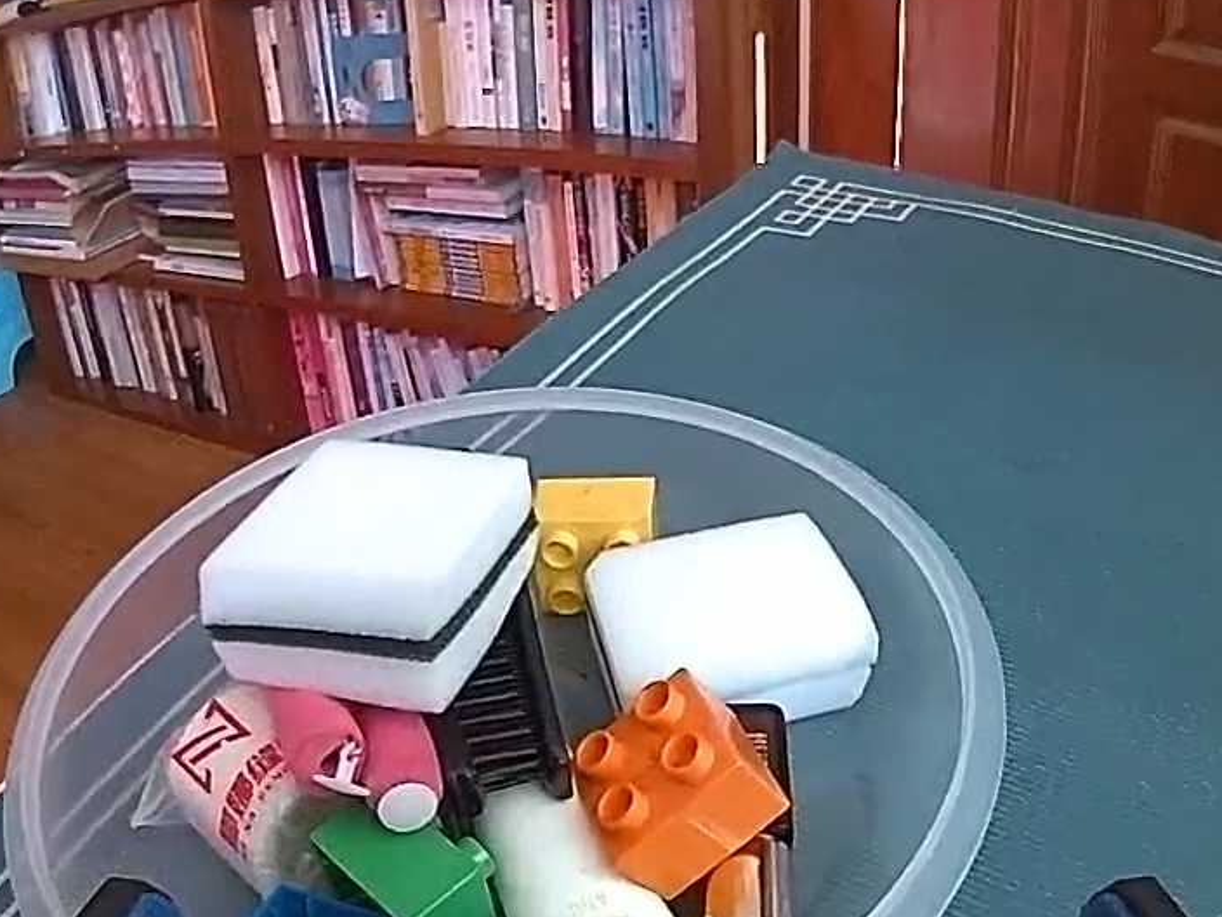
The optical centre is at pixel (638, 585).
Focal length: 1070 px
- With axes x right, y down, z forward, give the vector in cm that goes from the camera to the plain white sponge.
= (2.4, 0.9, 23.9)
